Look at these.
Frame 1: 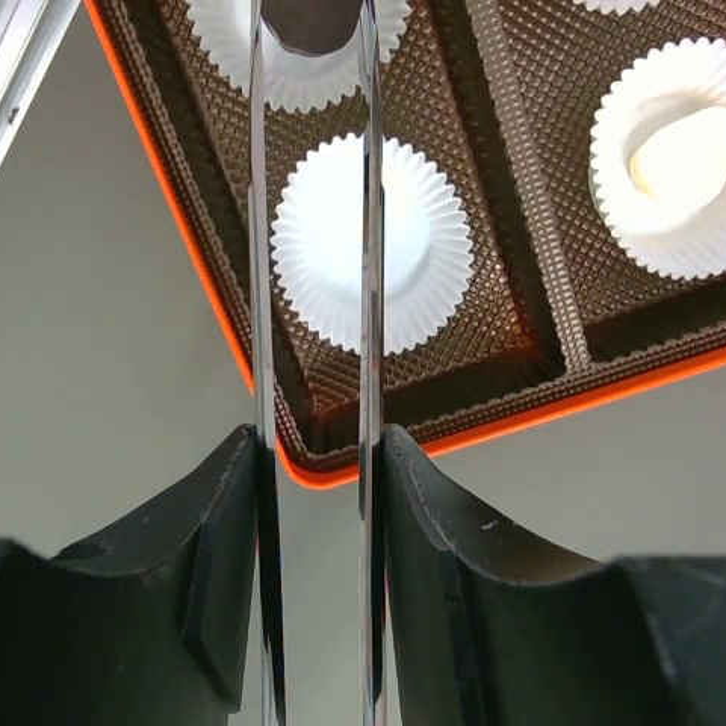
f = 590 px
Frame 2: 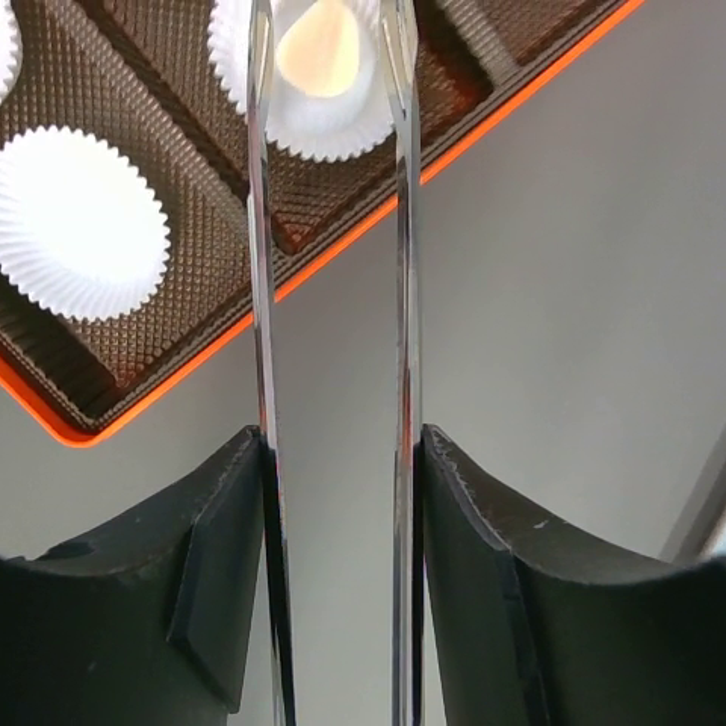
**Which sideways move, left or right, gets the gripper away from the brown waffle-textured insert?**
right

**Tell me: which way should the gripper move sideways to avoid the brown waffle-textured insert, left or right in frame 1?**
left

